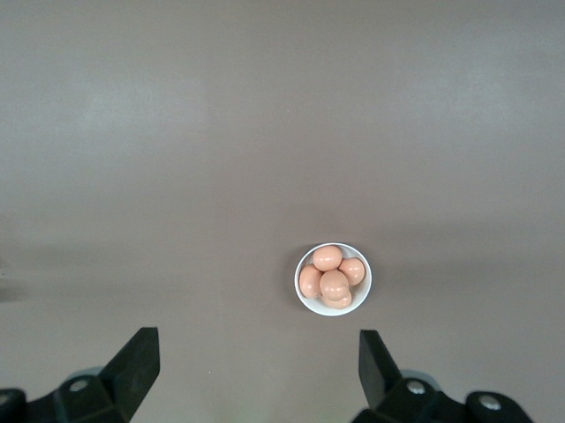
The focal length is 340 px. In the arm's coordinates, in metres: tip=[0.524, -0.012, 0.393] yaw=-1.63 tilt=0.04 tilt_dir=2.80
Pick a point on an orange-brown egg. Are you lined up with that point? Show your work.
Orange-brown egg: pixel (309, 279)
Going straight down, the gripper lands at: (277, 213)
Offset right in the picture ≈ 0.048 m
Offset up in the picture ≈ -0.097 m
Picture right, in the arm's axes = (cos(yaw), sin(yaw)) = (cos(-1.63), sin(-1.63)) = (-0.059, -0.998)
Picture up, in the arm's axes = (-sin(yaw), cos(yaw)) = (0.998, -0.059)
Move = offset right * picture right + offset up * picture up = 0.048 * (-0.059, -0.998) + (-0.097) * (0.998, -0.059) = (-0.100, -0.042) m
New position = tip + move = (0.524, -0.012) + (-0.100, -0.042) = (0.424, -0.054) m
Length of the move = sqrt((-0.100)^2 + (-0.042)^2) = 0.108 m
Lined up (within 0.02 m)? 0.108 >= 0.02, so no
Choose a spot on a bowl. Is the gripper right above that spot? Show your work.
Bowl: pixel (359, 291)
Going straight down, the gripper lands at: (277, 213)
Offset right in the picture ≈ 0.128 m
Offset up in the picture ≈ -0.123 m
Picture right, in the arm's axes = (cos(yaw), sin(yaw)) = (cos(-1.63), sin(-1.63)) = (-0.059, -0.998)
Picture up, in the arm's axes = (-sin(yaw), cos(yaw)) = (0.998, -0.059)
Move = offset right * picture right + offset up * picture up = 0.128 * (-0.059, -0.998) + (-0.123) * (0.998, -0.059) = (-0.130, -0.120) m
New position = tip + move = (0.524, -0.012) + (-0.130, -0.120) = (0.394, -0.132) m
Length of the move = sqrt((-0.130)^2 + (-0.120)^2) = 0.177 m
Lined up (within 0.02 m)? 0.177 >= 0.02, so no
